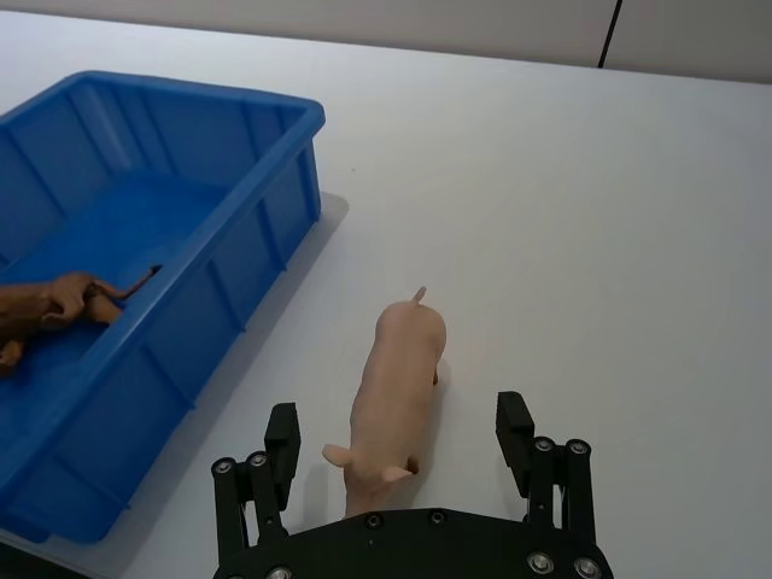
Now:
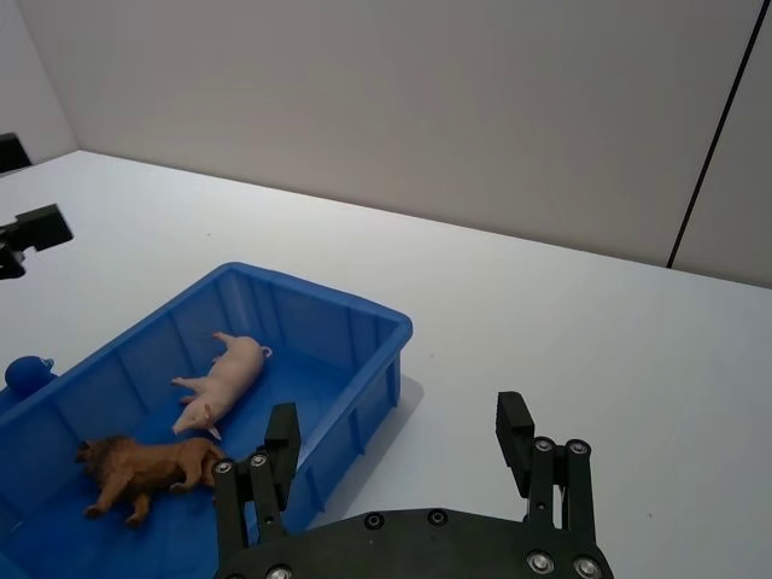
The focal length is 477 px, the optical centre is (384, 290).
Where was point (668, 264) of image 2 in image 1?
[599, 64]
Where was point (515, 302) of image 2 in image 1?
[440, 112]
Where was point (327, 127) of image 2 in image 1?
out of view
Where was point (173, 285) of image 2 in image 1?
hidden
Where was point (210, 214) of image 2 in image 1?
[64, 55]
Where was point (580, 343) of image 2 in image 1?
[513, 143]
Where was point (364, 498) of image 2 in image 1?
[291, 313]
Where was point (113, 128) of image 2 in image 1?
out of view
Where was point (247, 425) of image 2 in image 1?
[141, 261]
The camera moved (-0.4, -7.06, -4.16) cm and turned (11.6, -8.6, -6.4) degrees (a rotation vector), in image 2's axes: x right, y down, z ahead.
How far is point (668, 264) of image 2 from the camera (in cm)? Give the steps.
Same point in image 1: (599, 64)
Lens distortion: small
With the camera's turn undone = (599, 64) rotated by (-11.6, 8.6, 6.4) degrees = (693, 189)
Parallax in y = 189 − 264 = -75 px
Pixels from centre = 189 − 290 = -101 px
Depth = (focal length × move down − pixels from centre × move ahead) / parallax = (477 × (-7.06) − (-101) × (-4.16)) / (-75) = (-3367.62 − 420.16) / (-75) = -3787.78 / (-75) = 50.5 cm
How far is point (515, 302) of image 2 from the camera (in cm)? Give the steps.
Same point in image 1: (440, 112)
Lens distortion: small
With the camera's turn undone = (440, 112) rotated by (-11.6, 8.6, 6.4) degrees = (524, 223)
Parallax in y = 223 − 302 = -79 px
Pixels from centre = 223 − 290 = -67 px
Depth = (focal length × move down − pixels from centre × move ahead) / parallax = (477 × (-7.06) − (-67) × (-4.16)) / (-79) = (-3367.62 − 278.72) / (-79) = -3646.34 / (-79) = 46.2 cm
